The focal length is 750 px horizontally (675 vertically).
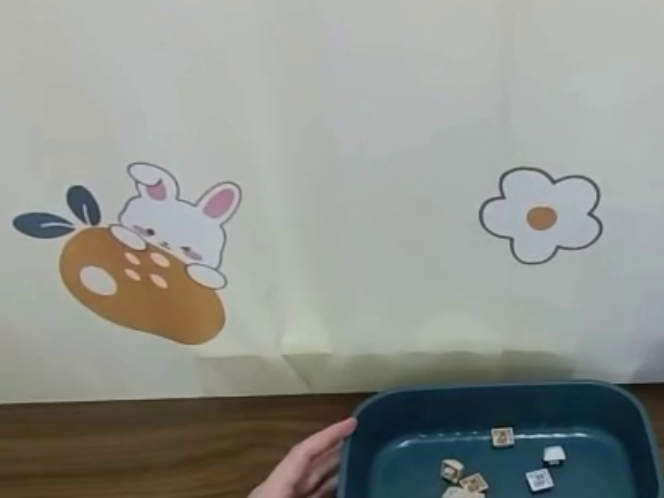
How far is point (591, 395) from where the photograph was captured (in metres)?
0.603

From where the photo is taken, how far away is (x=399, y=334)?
635mm

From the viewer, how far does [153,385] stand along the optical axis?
0.723 meters

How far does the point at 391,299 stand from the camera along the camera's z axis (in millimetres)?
605

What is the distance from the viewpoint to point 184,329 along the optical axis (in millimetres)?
659

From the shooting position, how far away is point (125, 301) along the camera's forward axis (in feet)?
2.158

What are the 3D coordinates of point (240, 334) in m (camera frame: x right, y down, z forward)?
(-0.074, 0.080, 0.656)

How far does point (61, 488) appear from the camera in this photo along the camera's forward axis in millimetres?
674

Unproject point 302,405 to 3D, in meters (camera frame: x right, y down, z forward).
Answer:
(-0.028, 0.163, 0.714)

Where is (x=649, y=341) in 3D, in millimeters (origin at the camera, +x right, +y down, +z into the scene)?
(267, 84, 596)

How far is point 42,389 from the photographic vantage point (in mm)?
749

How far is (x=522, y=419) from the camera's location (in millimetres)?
626
